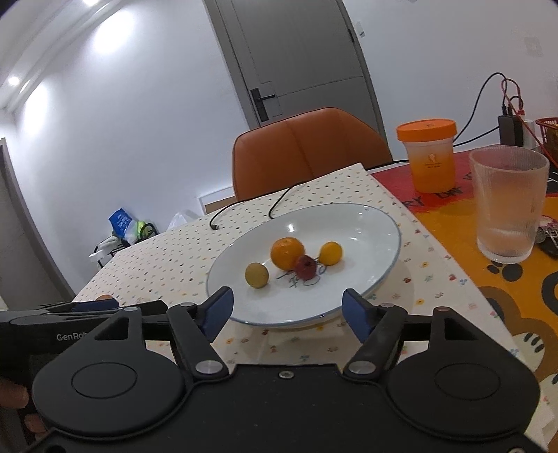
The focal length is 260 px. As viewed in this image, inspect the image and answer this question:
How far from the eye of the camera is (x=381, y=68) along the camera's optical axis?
1.257m

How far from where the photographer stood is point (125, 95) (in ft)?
4.869

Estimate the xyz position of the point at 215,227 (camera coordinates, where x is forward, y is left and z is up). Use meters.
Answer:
(0.521, 0.147, 0.008)

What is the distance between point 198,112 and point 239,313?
1728mm

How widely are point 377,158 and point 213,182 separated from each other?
1354 mm

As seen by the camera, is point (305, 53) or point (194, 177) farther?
point (194, 177)

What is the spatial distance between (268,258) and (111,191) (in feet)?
6.843

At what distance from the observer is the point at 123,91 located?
4.825ft

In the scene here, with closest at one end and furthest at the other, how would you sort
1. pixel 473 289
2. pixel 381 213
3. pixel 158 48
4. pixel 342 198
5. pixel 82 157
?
1. pixel 473 289
2. pixel 381 213
3. pixel 342 198
4. pixel 158 48
5. pixel 82 157

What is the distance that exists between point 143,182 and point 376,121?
5.837 feet

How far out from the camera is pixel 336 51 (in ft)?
4.632

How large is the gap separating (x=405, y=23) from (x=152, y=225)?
2.140 m

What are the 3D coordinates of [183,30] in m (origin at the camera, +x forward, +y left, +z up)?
(1.312, 0.724, 1.403)

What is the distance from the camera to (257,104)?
5.151 ft

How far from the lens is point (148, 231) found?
72.88 inches

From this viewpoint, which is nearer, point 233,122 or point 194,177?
point 233,122

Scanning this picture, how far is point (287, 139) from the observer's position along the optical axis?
2.413 ft

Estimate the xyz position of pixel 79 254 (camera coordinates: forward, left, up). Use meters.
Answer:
(2.060, 2.147, -0.250)

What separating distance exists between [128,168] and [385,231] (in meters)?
2.050

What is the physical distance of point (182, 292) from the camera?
0.329 meters

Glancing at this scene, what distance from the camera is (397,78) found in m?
1.131

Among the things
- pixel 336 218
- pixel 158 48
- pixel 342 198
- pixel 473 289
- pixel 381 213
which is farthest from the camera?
pixel 158 48
